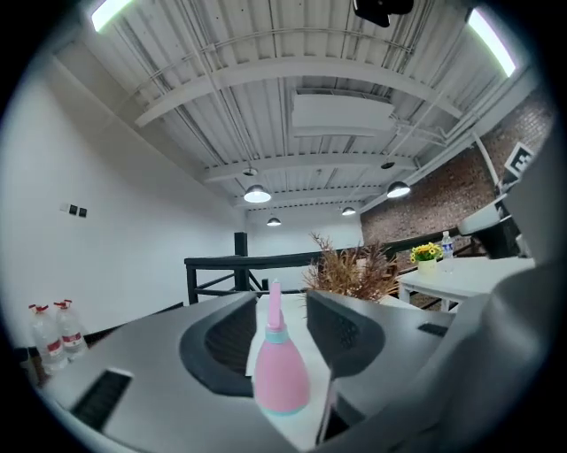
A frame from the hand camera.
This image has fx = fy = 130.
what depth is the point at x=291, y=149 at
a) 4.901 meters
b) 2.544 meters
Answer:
b
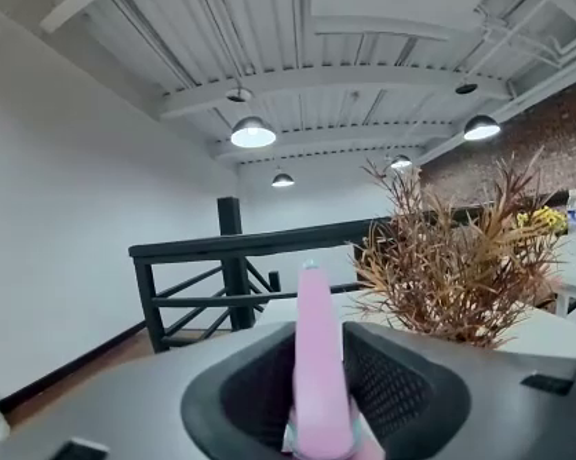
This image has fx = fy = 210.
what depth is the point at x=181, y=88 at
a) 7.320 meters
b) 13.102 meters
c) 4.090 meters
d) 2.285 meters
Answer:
d
